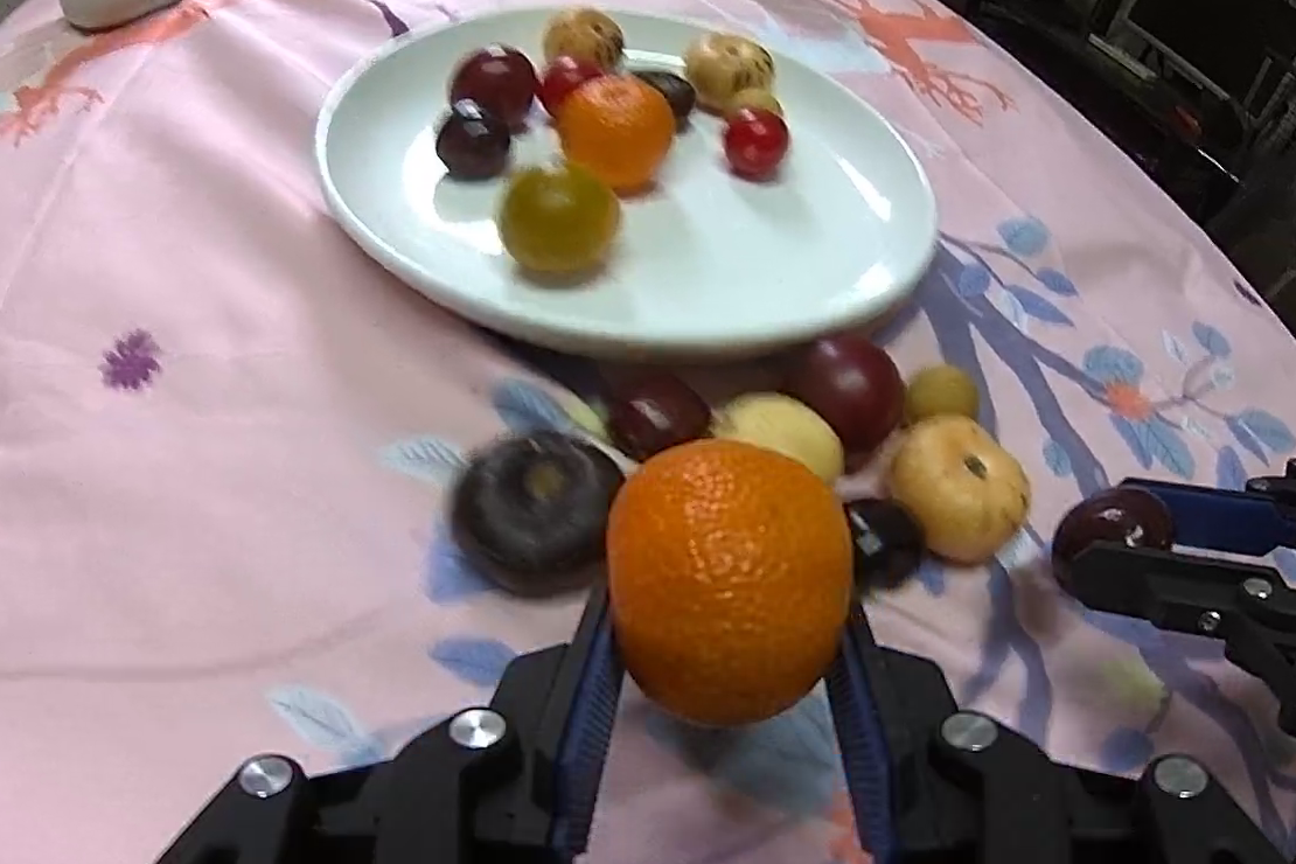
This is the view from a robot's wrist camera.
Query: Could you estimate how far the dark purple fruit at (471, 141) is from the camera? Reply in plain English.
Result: Along the camera's viewing axis, the dark purple fruit at (471, 141) is 25.2 cm out.
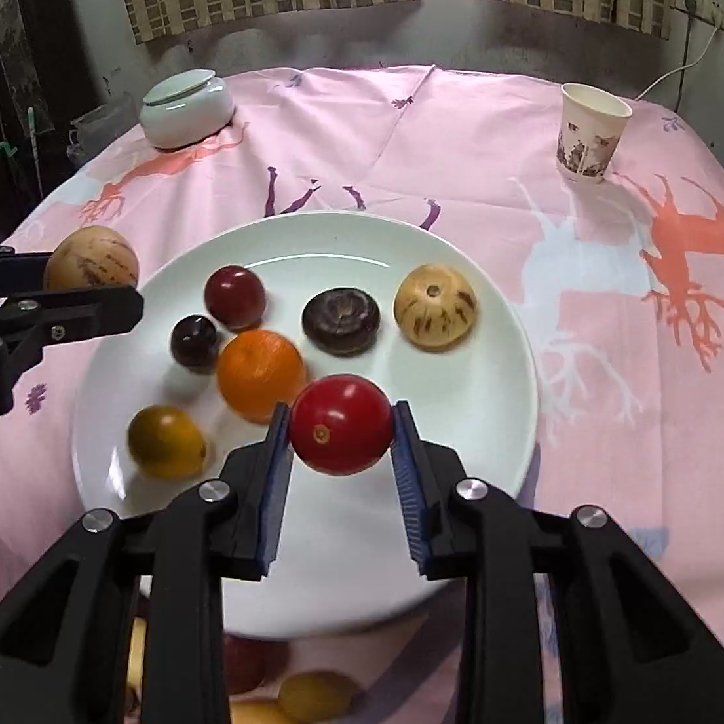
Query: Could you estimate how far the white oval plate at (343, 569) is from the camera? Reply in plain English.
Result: Along the camera's viewing axis, the white oval plate at (343, 569) is 15.3 cm out.
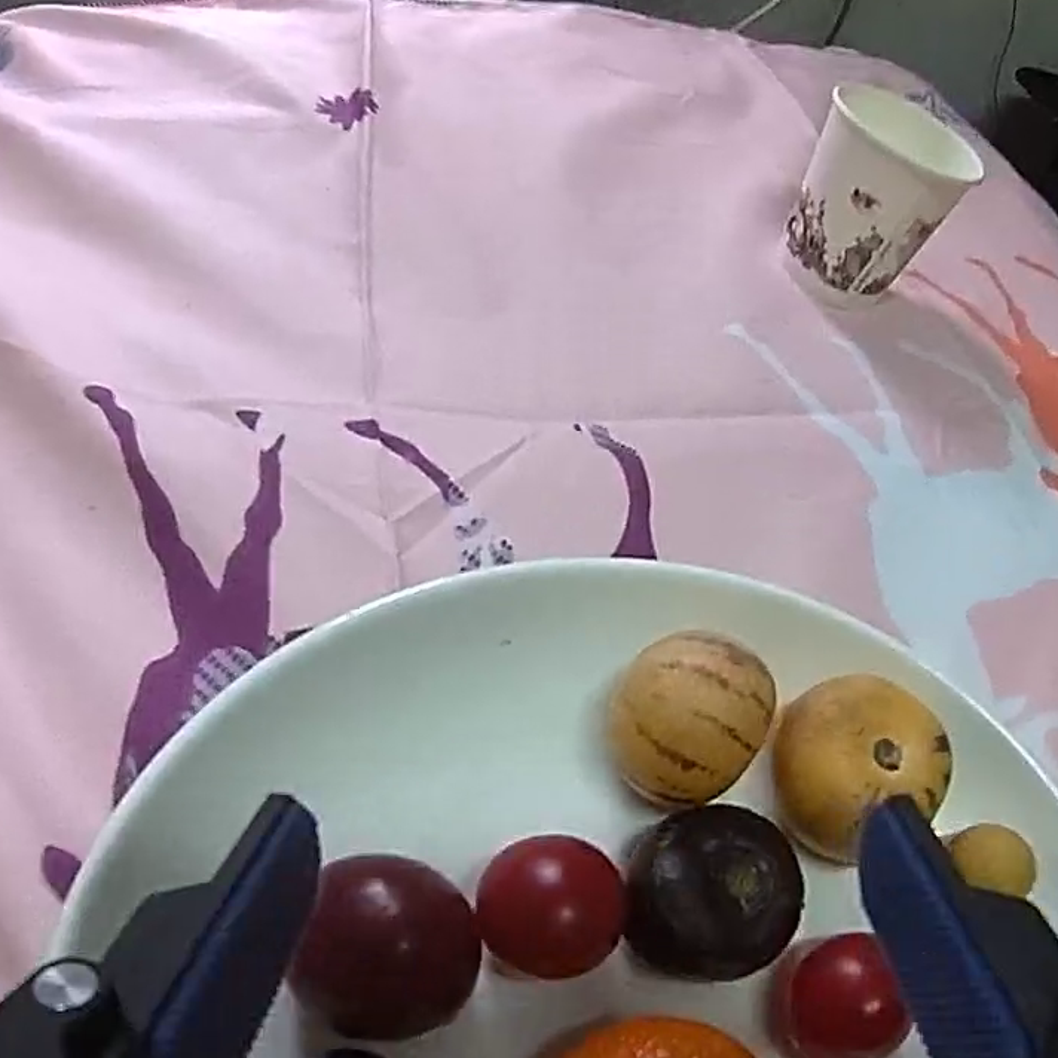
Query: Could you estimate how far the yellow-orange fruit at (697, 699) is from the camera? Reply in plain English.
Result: Along the camera's viewing axis, the yellow-orange fruit at (697, 699) is 19.4 cm out.
